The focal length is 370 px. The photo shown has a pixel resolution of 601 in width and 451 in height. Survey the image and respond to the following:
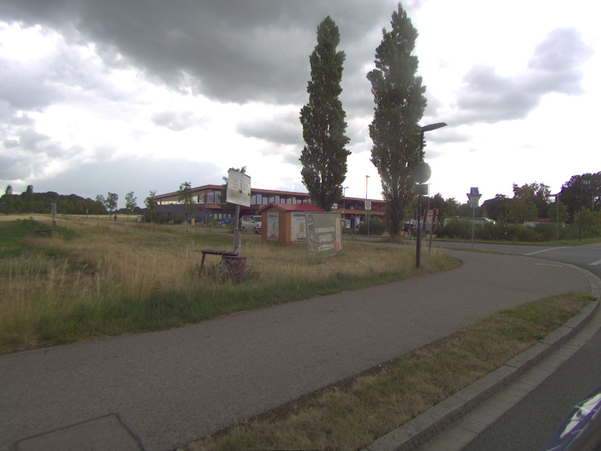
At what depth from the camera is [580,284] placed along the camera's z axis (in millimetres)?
9171

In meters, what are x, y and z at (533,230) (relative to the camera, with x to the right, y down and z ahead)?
(19.18, 0.41, 31.44)

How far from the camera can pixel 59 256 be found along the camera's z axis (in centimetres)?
1552

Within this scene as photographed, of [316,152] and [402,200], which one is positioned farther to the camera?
[316,152]

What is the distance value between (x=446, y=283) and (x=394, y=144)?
1690 cm

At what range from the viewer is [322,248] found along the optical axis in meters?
14.4

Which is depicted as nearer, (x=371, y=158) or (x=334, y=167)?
(x=371, y=158)

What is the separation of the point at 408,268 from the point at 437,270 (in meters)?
1.32

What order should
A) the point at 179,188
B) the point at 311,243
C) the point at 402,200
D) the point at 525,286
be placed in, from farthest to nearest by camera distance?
the point at 179,188
the point at 402,200
the point at 311,243
the point at 525,286

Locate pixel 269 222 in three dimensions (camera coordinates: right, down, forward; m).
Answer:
(-1.91, -0.18, 22.95)

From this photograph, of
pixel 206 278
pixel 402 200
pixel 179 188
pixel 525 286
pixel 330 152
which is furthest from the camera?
pixel 179 188

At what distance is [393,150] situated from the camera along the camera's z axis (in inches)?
936

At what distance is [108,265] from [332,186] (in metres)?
20.5

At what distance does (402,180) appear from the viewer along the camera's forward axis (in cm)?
2414

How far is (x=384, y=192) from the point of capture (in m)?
24.7

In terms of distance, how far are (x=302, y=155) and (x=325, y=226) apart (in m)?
16.9

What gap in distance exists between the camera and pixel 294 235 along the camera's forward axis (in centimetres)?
2207

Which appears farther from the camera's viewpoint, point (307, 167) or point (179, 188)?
point (179, 188)

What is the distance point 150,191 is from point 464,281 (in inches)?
2414

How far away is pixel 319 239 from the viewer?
1465 centimetres

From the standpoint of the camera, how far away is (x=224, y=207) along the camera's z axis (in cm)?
4146

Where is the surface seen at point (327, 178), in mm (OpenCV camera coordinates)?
(2154, -3611, 29790)

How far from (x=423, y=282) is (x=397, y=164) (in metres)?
15.9
